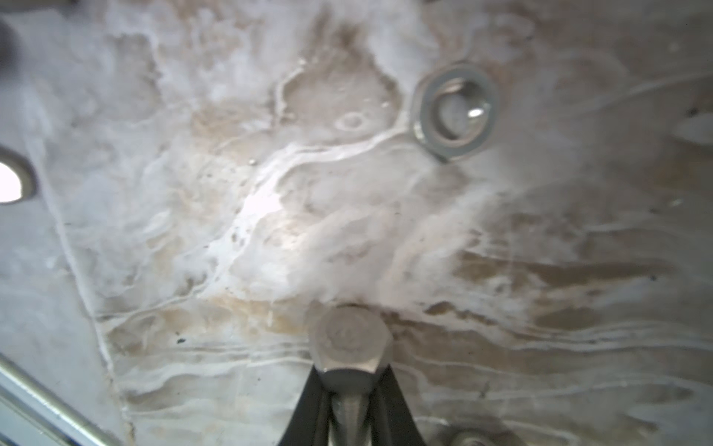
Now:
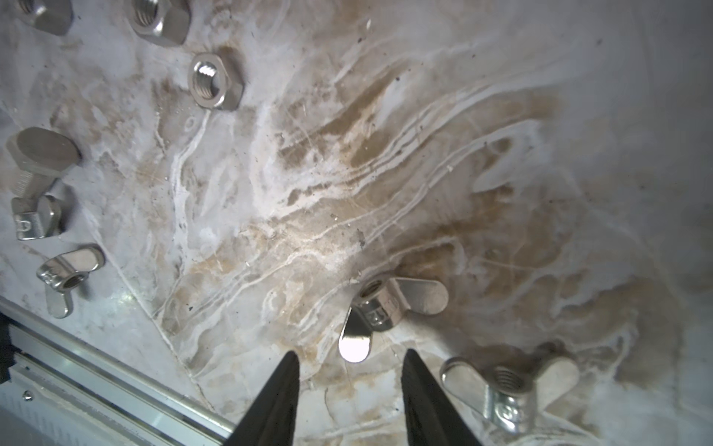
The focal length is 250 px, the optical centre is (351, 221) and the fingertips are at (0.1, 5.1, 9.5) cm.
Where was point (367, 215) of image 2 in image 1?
[510, 375]
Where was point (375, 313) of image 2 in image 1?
out of view
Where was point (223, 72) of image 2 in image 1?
[486, 120]
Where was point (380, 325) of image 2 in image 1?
out of view
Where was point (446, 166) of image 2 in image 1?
[622, 380]
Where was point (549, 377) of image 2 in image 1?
out of view
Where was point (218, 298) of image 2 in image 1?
[240, 351]
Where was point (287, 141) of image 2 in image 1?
[481, 247]
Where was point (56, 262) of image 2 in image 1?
out of view
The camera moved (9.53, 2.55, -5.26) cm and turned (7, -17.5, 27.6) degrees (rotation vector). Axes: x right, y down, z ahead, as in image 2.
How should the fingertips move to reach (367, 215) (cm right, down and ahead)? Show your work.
Match in image 1: (510, 375)
Lens distortion: small
With the camera's turn undone = (510, 375) rotated by (-7, 17.5, -27.6) degrees = (771, 328)
Shift in x = 771 - 367 = 404 px
Pixels from centre = 771 - 351 = 420 px
Depth = (focal length × move right - pixels from centre × move ahead) / shift = (250 × 9.53 - 420 × (-5.26)) / 404 = (2382.5 - (-2209.2)) / 404 = 4591.7 / 404 = 11.4 cm
Right of the camera = (x - centre x) × depth / focal length = (367 - 351) × 11.4 / 250 = 0.7 cm
Down from the camera = (y - centre y) × depth / focal length = (215 - 221) × 11.4 / 250 = -0.3 cm
Offset = (right, down, depth) - fingertips = (0.7, -0.3, 11.4) - (0.1, 5.1, 9.5) = (0.6, -5.4, 1.9) cm
Between the fingers? no
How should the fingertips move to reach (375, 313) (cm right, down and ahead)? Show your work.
Match in image 1: out of view, so can't triangulate
Depth by eye ≈ 10.9 cm
Right of the camera ≈ 1.1 cm
Down from the camera ≈ 3.8 cm
Offset = (right, down, depth) - fingertips = (1.1, 3.8, 10.9) - (0.1, 5.1, 9.5) = (1.0, -1.3, 1.4) cm
Between the fingers? no
